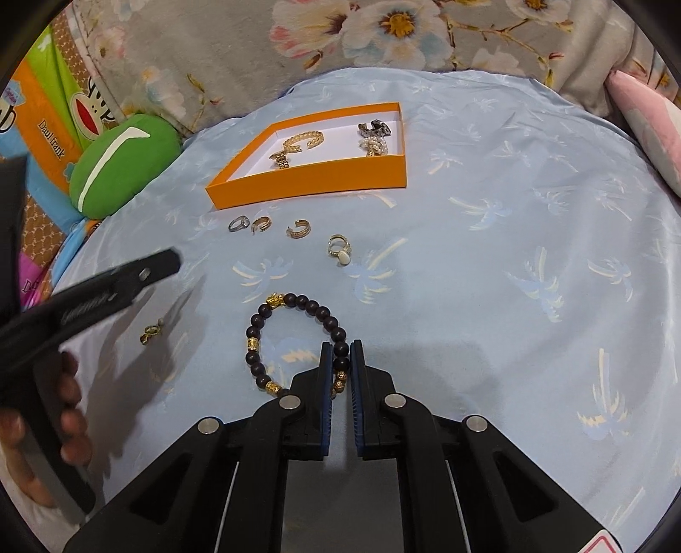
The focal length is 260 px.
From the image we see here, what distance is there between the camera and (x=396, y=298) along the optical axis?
0.144m

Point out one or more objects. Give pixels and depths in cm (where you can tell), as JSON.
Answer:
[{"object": "silver ring", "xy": [238, 222]}, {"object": "white-stone ring", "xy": [339, 250]}, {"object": "small gold earring", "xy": [150, 334], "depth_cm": 16.4}, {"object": "orange tray", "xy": [307, 187], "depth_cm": 22.8}, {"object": "dark beaded bracelet", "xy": [294, 340]}]

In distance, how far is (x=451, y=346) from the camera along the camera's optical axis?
0.391 feet

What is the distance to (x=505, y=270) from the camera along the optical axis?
13.7 centimetres

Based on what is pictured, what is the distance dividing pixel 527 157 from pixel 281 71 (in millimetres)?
523

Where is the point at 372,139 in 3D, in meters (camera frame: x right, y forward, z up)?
(0.036, 0.285, 0.180)

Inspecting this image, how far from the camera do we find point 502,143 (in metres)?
0.233

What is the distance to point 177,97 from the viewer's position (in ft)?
1.443

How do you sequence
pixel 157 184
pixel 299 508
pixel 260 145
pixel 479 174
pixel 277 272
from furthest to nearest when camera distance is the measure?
pixel 157 184 → pixel 260 145 → pixel 479 174 → pixel 277 272 → pixel 299 508

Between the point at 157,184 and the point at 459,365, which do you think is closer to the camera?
the point at 459,365

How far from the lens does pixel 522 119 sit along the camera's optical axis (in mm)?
261

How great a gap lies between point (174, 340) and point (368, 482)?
0.156 meters

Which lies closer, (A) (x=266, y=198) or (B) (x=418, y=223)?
(B) (x=418, y=223)

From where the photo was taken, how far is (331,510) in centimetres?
8.1

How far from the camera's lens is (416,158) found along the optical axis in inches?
9.63

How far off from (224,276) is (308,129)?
0.297m

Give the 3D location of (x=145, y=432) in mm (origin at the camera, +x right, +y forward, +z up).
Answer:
(-128, 116, -95)

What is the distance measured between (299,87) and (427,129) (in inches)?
13.59
